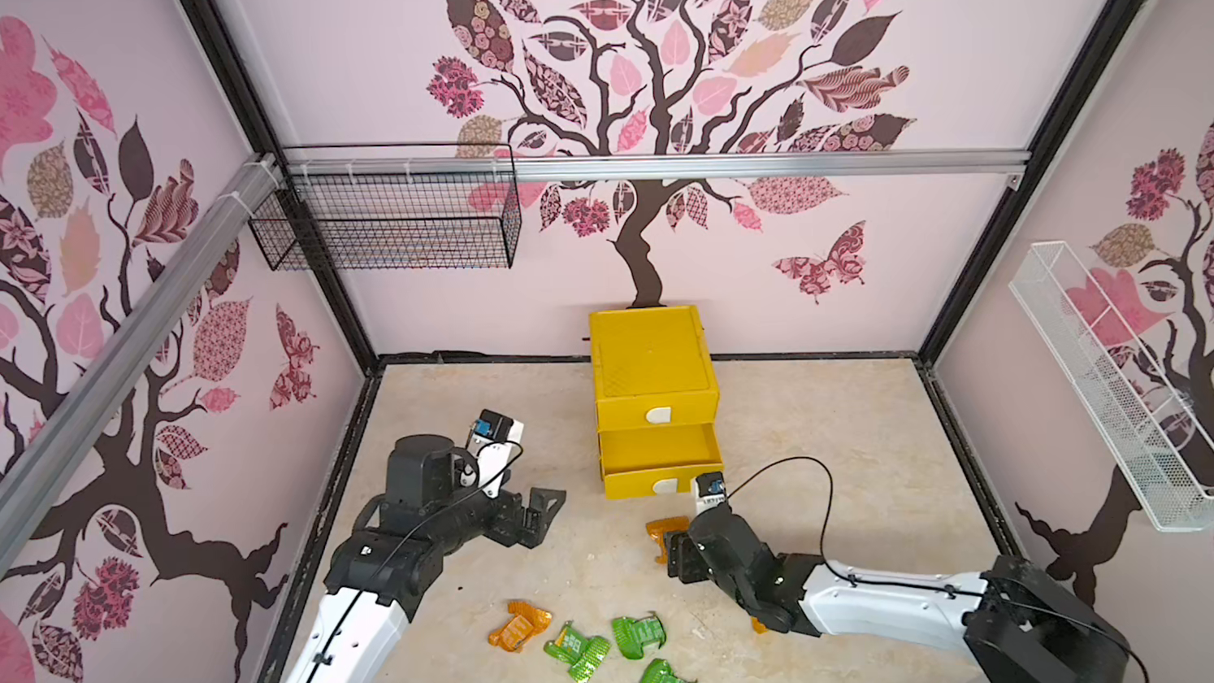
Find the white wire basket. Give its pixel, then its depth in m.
(1150, 439), 0.762 m
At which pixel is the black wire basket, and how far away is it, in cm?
(328, 208), 107.0 cm
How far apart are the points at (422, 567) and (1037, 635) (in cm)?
53.2
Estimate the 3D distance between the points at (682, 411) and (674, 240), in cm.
36.6
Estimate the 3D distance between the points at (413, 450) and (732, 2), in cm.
72.7
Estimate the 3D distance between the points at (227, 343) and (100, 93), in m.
0.319
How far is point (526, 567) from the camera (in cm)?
95.0
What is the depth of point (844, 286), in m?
1.158
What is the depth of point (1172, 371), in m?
0.728
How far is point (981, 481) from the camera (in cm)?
109.8
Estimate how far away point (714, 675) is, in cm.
84.0
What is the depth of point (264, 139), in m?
0.880
